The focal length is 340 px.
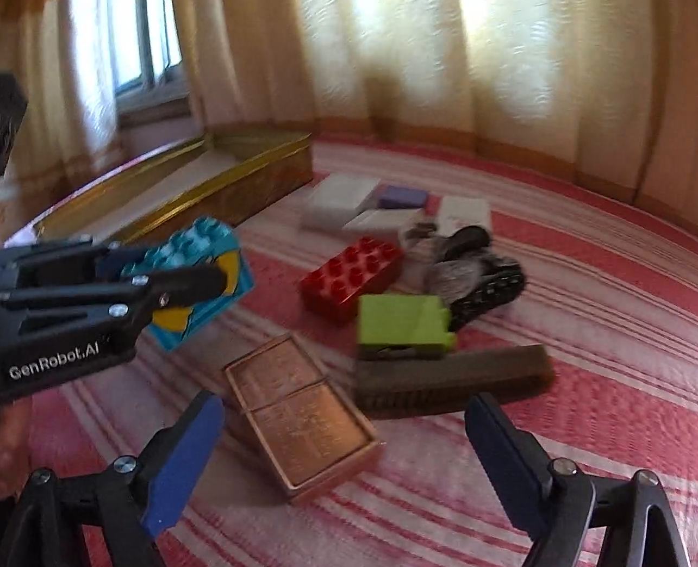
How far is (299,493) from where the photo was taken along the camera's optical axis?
100 mm

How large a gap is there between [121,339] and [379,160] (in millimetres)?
397

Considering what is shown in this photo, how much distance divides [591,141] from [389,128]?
0.31 meters

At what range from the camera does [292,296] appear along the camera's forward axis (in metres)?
0.20

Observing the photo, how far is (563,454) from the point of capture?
0.11 m

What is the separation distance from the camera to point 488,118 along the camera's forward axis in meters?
0.40

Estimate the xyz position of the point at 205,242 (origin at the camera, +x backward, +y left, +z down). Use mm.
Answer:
(-154, 71, -21)

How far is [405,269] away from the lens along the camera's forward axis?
0.22 meters

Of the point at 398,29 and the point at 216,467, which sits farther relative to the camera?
the point at 398,29

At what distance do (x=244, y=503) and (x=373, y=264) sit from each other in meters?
0.14

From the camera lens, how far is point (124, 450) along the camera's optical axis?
11.8 cm

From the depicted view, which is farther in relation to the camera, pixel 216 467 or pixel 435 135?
pixel 435 135

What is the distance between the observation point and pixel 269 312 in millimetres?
194

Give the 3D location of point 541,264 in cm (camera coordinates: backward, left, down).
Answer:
(-22.9, -15.0, -1.7)

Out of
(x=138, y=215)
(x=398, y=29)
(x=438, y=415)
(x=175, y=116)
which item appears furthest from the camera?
(x=175, y=116)

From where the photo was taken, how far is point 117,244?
0.15 metres

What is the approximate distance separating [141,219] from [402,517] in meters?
0.23

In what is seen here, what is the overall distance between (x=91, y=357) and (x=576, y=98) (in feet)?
1.69

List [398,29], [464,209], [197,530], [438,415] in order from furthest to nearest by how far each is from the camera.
[398,29], [464,209], [438,415], [197,530]

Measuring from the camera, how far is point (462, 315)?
16.3cm

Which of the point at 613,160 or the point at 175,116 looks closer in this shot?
the point at 613,160

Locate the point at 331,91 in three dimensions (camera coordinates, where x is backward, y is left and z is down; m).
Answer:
(-0.461, 0.026, -0.301)

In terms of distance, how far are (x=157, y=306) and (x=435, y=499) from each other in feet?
0.45
